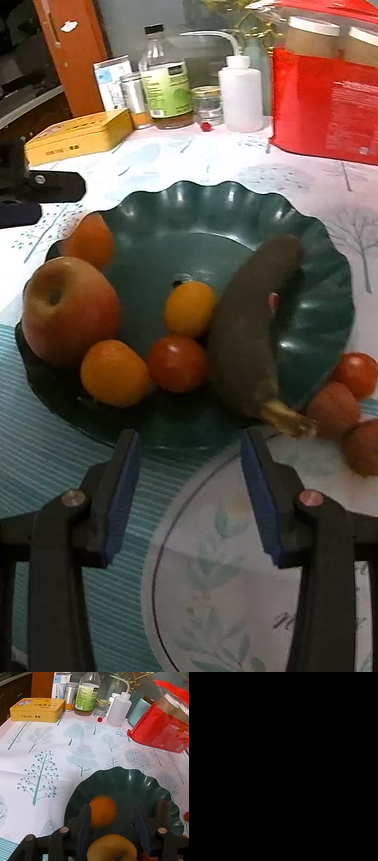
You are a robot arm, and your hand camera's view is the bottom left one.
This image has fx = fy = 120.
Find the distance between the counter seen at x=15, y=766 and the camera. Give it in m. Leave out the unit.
0.225
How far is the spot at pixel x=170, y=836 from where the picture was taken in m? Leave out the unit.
0.058
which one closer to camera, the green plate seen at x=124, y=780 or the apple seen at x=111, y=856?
apple
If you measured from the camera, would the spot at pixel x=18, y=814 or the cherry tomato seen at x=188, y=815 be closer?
spot at pixel x=18, y=814
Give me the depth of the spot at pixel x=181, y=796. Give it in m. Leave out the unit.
0.275
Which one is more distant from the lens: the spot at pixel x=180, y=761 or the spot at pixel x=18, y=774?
spot at pixel x=180, y=761
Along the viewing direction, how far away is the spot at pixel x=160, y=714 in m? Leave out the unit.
0.272
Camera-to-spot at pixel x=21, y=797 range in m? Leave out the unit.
0.189
